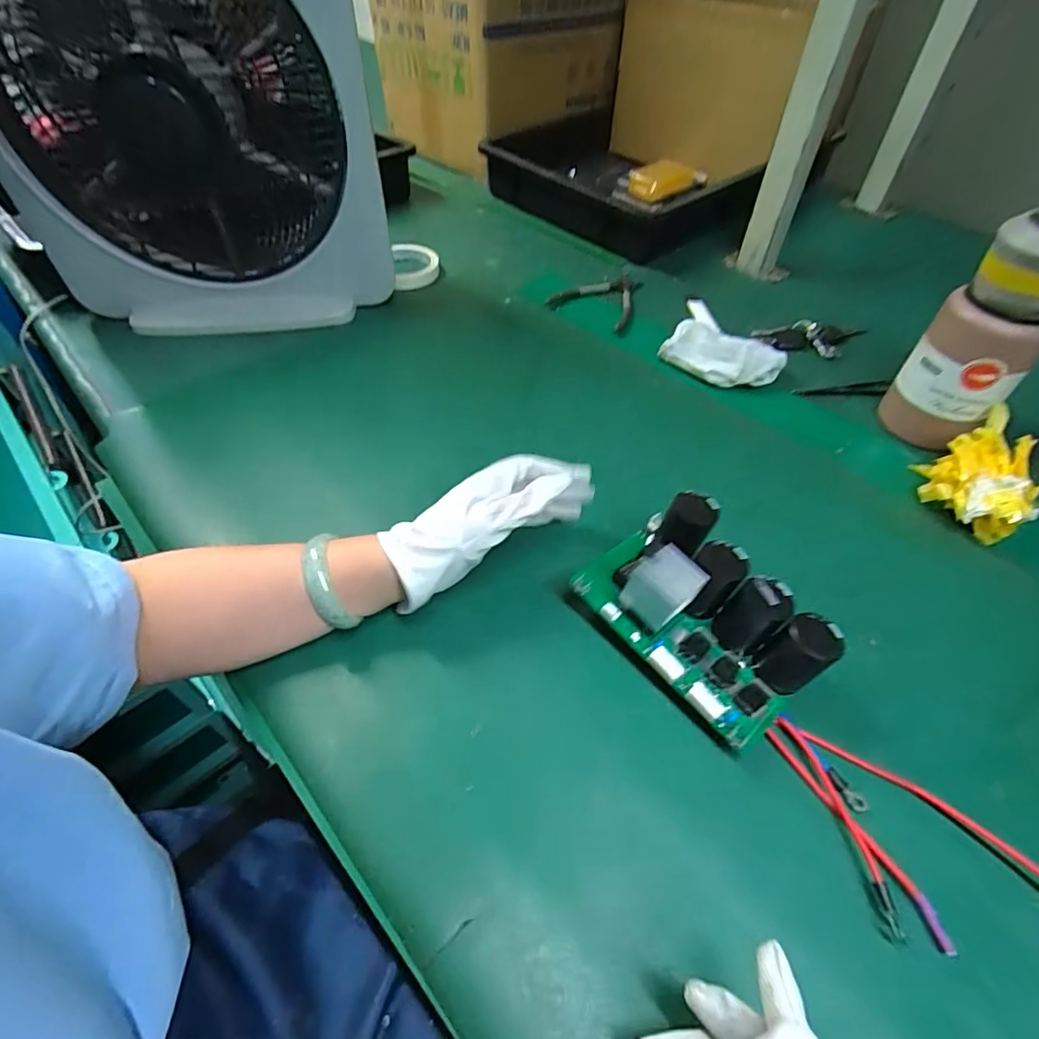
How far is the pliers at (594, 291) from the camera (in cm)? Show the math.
Edges: (551, 295), (629, 326)
Real size across the view ≈ 11.1 cm
Apparent size = √((629 − 551)² + (326 − 295)²) = 84 px
Focal length ≈ 550 px
Depth = focal length × real size ÷ apparent size = 550 × 11.1 ÷ 84 = 72.7 cm
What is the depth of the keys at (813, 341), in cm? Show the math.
Edges: (750, 334), (863, 331)
Real size across the view ≈ 13.9 cm
Apparent size = √((863 − 750)² + (334 − 331)²) = 113 px
Depth = focal length × real size ÷ apparent size = 550 × 13.9 ÷ 113 = 67.7 cm
